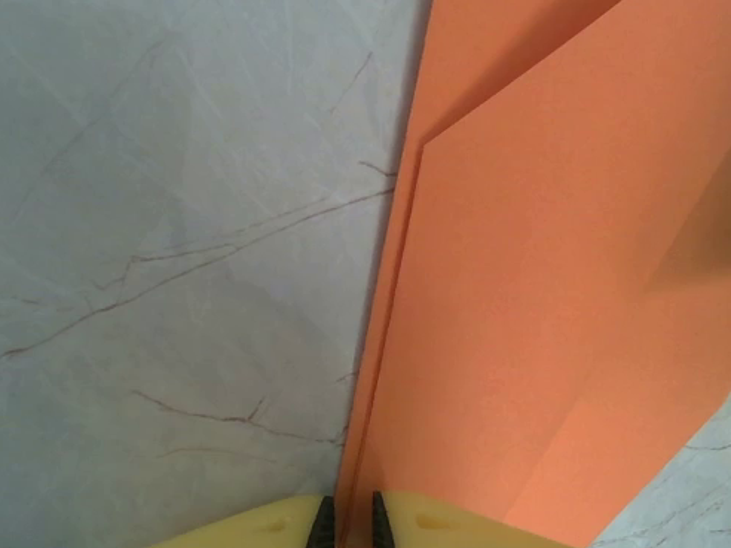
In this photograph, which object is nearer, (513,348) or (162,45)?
(162,45)

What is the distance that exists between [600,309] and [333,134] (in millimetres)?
59

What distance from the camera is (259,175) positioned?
0.240 ft

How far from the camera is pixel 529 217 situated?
0.300ft

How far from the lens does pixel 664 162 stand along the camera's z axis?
10.3 cm

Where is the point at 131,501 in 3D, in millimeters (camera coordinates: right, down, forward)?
(-31, 30, 75)

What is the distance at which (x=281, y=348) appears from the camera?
0.080 meters

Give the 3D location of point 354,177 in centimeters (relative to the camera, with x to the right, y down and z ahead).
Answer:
(-0.2, -1.3, 7.9)

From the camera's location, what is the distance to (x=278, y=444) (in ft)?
0.274

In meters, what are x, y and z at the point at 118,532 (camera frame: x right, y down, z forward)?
(-0.033, 0.035, 0.076)

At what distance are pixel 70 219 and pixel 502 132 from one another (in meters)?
0.059

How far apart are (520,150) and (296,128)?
35mm

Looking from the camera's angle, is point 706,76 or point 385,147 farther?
point 706,76

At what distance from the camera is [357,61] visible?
76 millimetres

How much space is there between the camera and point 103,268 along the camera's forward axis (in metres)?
0.067

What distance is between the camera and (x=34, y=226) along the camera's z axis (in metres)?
0.063

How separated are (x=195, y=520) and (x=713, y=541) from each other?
0.444ft

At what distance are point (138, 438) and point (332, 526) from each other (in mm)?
29

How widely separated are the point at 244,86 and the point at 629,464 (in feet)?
0.344

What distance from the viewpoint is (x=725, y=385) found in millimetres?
129

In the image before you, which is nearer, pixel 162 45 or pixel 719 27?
pixel 162 45
